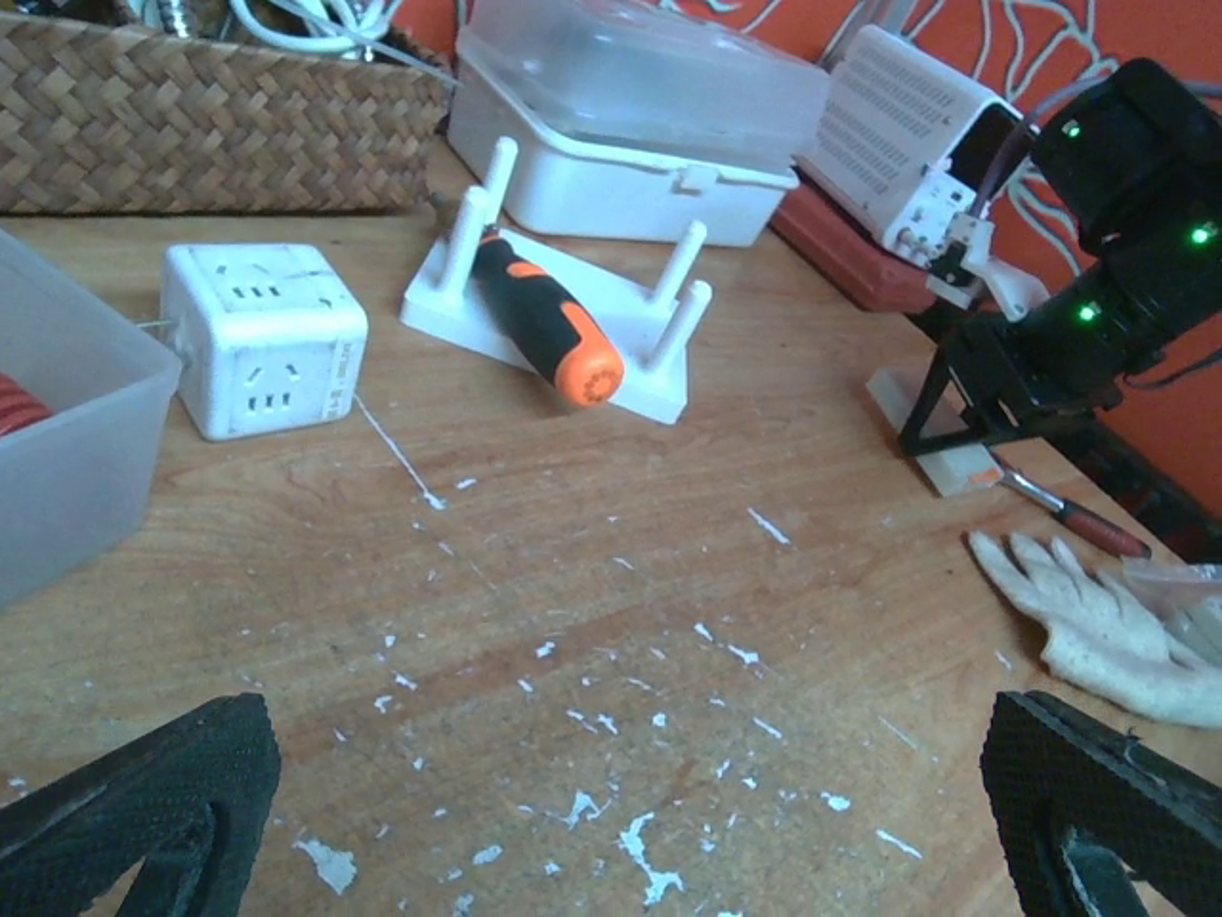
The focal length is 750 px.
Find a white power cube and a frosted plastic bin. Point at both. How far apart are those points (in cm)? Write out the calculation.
White power cube: pixel (270, 335), depth ≈ 26.0 cm
Frosted plastic bin: pixel (569, 186), depth ≈ 49.3 cm
Gap across the image ≈ 16.6 cm
Depth gap = 49.3 − 26.0 = 23.3 cm
Distance = √(gap across the image² + depth gap²) = √(16.6² + 23.3²) = 28.6 cm
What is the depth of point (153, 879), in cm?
8.1
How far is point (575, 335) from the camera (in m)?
0.346
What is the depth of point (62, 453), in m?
0.187
